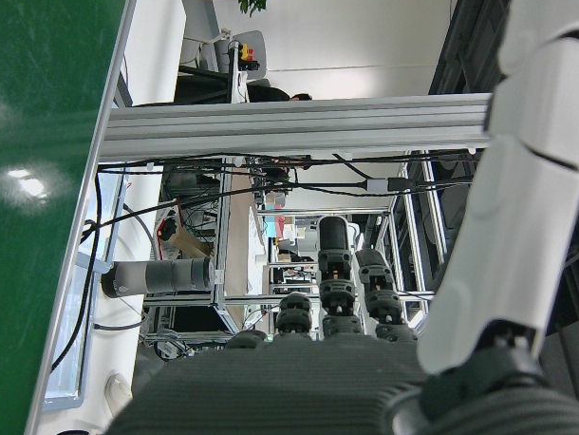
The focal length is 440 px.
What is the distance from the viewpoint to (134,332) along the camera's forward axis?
1092mm

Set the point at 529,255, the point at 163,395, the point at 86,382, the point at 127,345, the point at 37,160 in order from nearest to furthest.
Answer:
1. the point at 529,255
2. the point at 163,395
3. the point at 37,160
4. the point at 86,382
5. the point at 127,345

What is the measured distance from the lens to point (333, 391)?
0.101 m

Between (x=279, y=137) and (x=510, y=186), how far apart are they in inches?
17.18

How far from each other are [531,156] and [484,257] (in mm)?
28

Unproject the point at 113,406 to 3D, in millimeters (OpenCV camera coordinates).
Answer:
(-377, 406, 943)

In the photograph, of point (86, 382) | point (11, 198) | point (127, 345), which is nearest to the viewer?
point (11, 198)

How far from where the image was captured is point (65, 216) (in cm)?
29.1

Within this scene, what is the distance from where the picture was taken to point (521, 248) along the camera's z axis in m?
0.074

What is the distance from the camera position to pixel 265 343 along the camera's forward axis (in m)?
0.125

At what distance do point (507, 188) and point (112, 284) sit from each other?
96.4 centimetres

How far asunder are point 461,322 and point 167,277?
910mm

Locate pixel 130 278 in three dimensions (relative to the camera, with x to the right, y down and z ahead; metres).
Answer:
(-0.336, 0.129, 0.933)

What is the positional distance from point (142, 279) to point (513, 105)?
0.916 meters

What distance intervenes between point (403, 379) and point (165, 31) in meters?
1.467

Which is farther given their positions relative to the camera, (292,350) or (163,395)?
(292,350)

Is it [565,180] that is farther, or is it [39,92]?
[39,92]

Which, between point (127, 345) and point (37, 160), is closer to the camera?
point (37, 160)

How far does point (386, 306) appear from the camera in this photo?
0.248 meters

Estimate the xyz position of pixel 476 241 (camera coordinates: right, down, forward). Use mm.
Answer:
(34, 4, 79)

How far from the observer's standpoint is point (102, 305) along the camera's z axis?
92.8 cm

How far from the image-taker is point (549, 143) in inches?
3.74

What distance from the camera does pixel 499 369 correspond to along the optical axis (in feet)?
0.236
